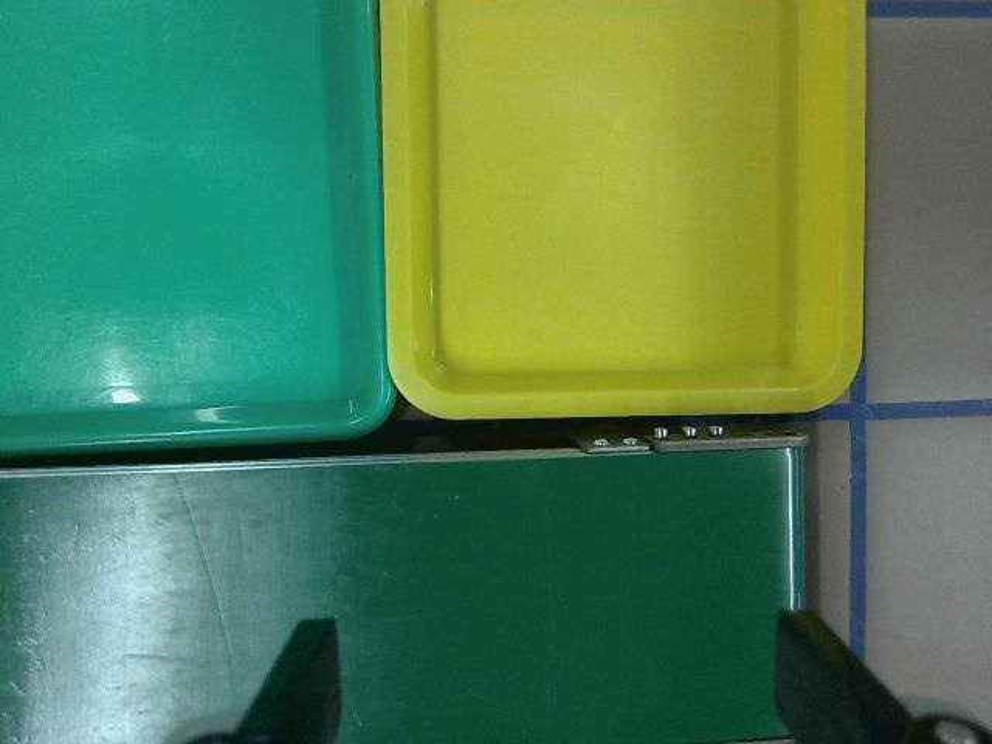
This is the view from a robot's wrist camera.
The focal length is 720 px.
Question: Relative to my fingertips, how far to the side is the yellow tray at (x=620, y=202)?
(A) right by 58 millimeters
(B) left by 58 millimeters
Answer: (A) right by 58 millimeters

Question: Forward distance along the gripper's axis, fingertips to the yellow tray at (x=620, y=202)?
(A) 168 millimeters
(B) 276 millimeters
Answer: (B) 276 millimeters

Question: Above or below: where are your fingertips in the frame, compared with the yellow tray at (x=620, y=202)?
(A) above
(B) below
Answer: (B) below

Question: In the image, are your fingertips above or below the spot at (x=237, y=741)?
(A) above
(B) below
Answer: (A) above

